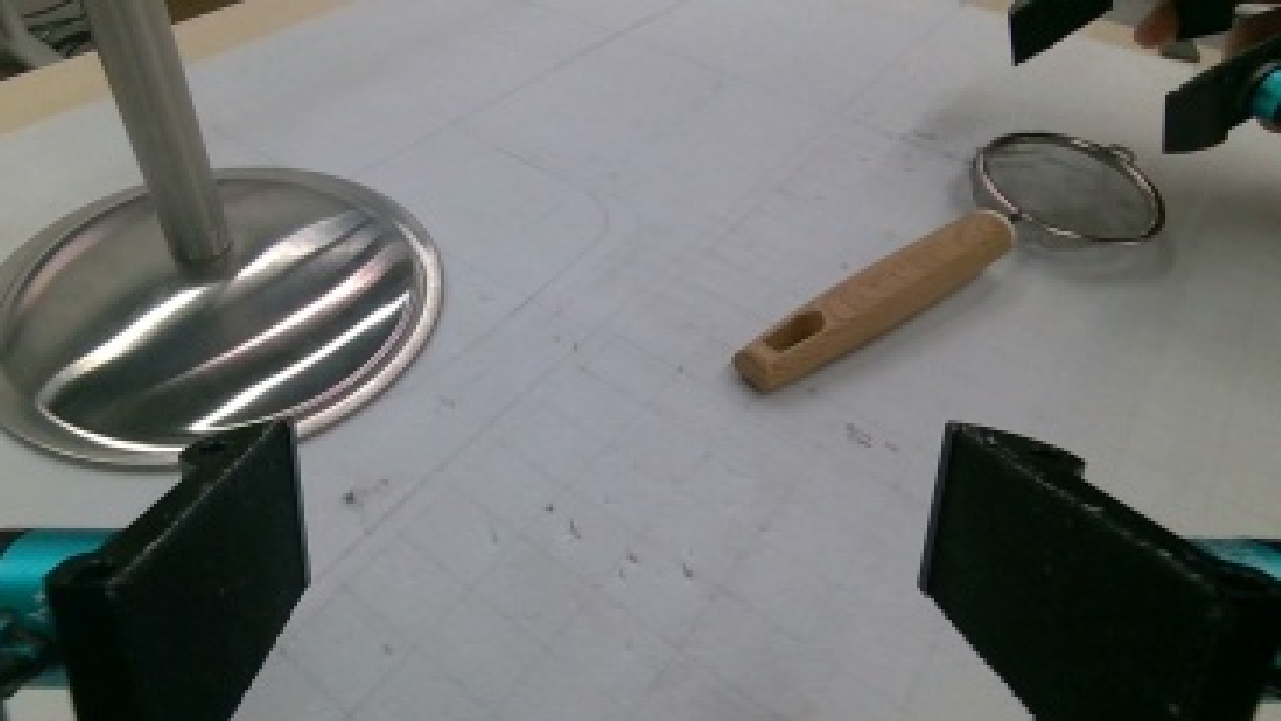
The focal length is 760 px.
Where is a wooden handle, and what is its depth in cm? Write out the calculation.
Location: (932, 267)
Edge pixels: (861, 275), (891, 326)
Apparent size = sqrt((891 - 861)^2 + (326 - 275)^2) = 59 px
Actual size ≈ 1.9 cm
Depth = focal length * actual size / apparent size = 760 * 1.9 / 59 = 24.5 cm
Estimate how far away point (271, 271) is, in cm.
24.9
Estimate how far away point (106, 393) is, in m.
0.213
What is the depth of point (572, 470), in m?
0.209
